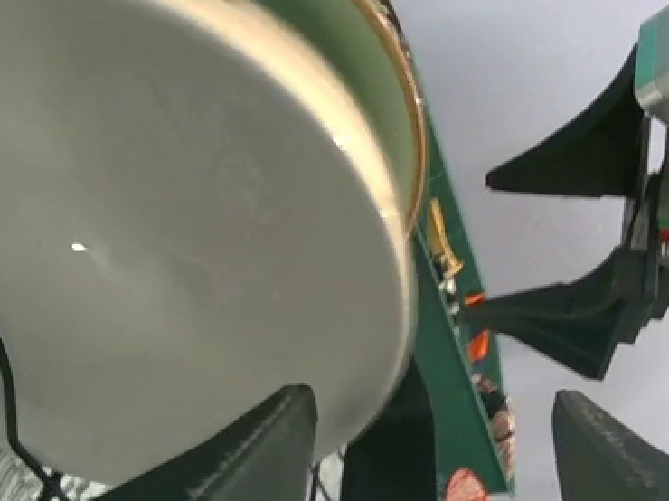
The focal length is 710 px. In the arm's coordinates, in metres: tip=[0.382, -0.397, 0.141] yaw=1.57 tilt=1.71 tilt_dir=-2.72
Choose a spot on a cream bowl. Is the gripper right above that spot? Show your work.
Cream bowl: at (109, 201)
Going straight down, the gripper lands at: (376, 417)
Error right in the picture ≈ -0.060 m
Error up in the picture ≈ -0.001 m
Picture right, in the arm's axes = (cos(yaw), sin(yaw)) = (cos(1.57), sin(1.57)) = (0.001, 1.000)
Picture up, in the arm's axes = (-sin(yaw), cos(yaw)) = (-1.000, 0.001)
Move = error right · picture right + error up · picture up = -0.060 · (0.001, 1.000) + (-0.001) · (-1.000, 0.001) = (0.001, -0.060) m
Goal = tip + move = (0.382, -0.397) + (0.001, -0.060) = (0.383, -0.457) m
Distance to move = √(0.001² + (-0.060)²) = 0.060 m
Lined up (within 0.02 m)? 0.060 ≥ 0.02, so no
